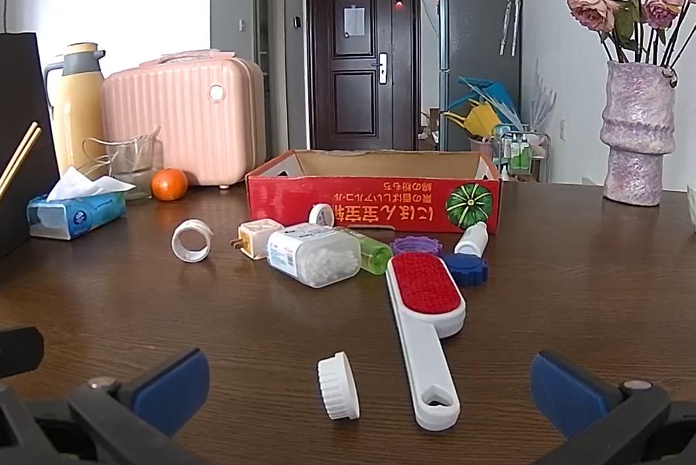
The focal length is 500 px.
Input: Switching sharp focus from the white ribbed lid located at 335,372 to the small white bottle located at 320,255, should the focus distance move nearer or farther?
Output: farther
Input: If this image loads line by line from the bottom up, which of the small white bottle located at 320,255 or the white ribbed lid appears on screen first?
Output: the white ribbed lid
